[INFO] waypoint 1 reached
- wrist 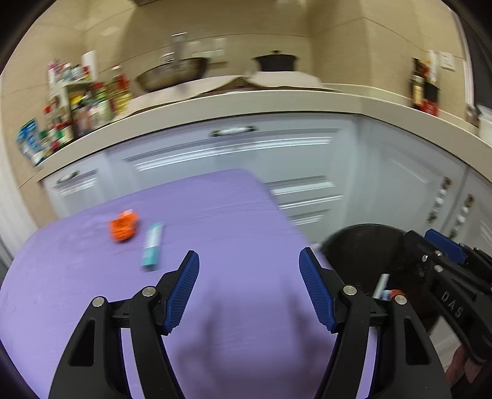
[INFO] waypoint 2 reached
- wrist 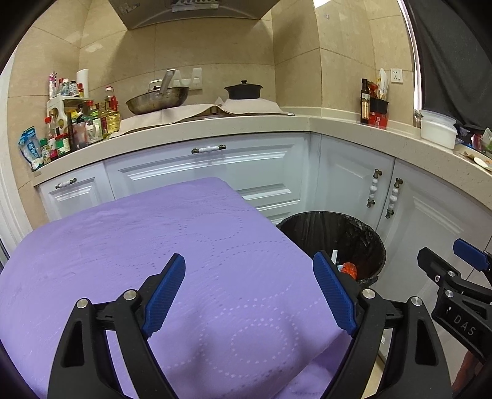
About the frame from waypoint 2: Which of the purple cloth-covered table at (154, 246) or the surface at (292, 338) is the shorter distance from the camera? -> surface at (292, 338)
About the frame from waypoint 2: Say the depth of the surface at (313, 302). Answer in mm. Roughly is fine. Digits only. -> 190
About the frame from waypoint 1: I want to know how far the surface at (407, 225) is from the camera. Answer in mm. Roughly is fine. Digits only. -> 381
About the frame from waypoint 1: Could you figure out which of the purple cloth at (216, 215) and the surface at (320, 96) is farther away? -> surface at (320, 96)
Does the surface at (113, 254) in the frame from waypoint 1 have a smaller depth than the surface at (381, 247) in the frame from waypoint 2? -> Yes
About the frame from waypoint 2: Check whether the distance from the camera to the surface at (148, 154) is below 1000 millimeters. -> Yes
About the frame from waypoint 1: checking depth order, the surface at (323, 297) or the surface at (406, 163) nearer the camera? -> surface at (323, 297)
